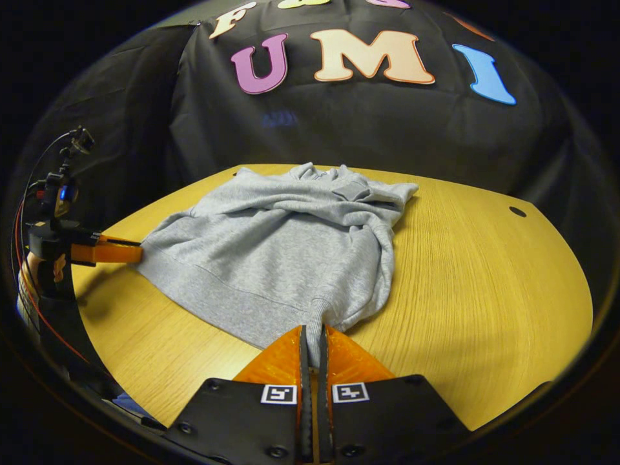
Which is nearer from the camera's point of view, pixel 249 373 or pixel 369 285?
pixel 249 373

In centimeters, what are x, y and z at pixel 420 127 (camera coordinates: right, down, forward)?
(32.1, -35.2, 46.8)

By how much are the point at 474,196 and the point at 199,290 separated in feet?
2.115

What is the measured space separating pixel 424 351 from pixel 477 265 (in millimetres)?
168

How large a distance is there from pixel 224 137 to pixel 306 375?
0.953m

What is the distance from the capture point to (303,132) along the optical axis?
62.4 centimetres

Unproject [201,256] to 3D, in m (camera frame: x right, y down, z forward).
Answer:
(-0.143, 0.034, 0.246)

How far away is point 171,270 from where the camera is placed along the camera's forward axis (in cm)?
23.8

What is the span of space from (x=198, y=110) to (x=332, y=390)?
111.4cm

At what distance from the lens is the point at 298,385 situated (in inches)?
2.61

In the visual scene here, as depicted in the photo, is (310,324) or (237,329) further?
(237,329)

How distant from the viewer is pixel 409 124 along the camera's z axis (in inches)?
18.86

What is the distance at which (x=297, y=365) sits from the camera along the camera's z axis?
0.085 meters

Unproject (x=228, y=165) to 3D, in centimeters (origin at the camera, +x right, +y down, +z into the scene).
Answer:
(-36.8, -35.0, 84.5)

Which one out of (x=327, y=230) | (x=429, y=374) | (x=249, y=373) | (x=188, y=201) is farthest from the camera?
(x=188, y=201)

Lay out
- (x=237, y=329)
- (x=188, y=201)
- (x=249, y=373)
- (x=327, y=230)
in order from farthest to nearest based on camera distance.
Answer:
(x=188, y=201) > (x=327, y=230) > (x=237, y=329) > (x=249, y=373)

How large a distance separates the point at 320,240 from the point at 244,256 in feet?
0.352

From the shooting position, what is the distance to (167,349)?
0.141 metres

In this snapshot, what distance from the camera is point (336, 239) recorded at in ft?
0.943

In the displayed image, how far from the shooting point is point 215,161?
2.842 feet

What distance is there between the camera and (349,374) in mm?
75

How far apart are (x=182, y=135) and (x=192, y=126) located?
10.8 centimetres

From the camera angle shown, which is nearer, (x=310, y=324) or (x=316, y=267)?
(x=310, y=324)
